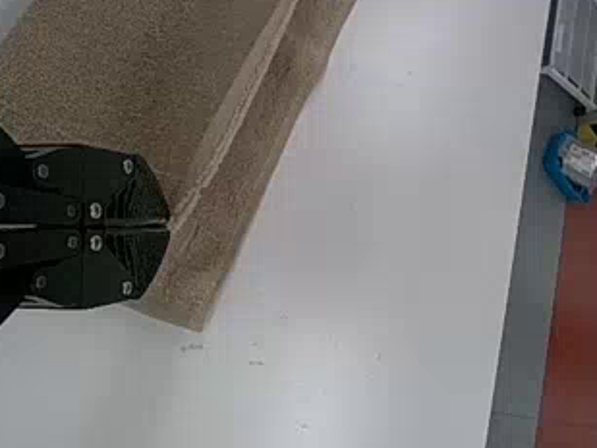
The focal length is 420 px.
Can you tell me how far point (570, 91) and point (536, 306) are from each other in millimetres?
1010

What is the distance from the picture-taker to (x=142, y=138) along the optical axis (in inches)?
9.90

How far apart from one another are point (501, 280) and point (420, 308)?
11.9cm

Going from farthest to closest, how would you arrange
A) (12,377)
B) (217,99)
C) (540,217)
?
(540,217), (217,99), (12,377)

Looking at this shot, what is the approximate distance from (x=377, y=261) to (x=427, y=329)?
8.6 cm

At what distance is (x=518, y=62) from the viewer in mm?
471

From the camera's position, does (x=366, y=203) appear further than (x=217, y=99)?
Yes

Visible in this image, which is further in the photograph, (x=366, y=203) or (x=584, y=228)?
(x=584, y=228)

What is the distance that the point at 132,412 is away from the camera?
0.257 metres

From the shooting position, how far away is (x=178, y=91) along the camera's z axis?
267 mm

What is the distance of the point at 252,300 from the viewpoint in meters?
0.299

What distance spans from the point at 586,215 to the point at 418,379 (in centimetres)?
214.2

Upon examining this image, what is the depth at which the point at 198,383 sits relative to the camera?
277 millimetres

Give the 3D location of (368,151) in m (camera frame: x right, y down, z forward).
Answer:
(0.060, -0.062, 0.357)

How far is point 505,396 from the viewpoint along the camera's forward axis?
166.4 cm

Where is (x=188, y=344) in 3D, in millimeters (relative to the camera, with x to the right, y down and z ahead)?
(-72, 79, 275)

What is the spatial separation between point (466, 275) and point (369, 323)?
0.126 metres

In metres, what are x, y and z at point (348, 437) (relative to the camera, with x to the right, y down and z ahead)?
(0.040, 0.171, 0.333)

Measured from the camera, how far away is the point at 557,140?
72.78 inches

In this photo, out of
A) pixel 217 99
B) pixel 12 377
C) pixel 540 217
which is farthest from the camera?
pixel 540 217

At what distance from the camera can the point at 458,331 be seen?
400mm

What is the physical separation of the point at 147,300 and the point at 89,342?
40 millimetres
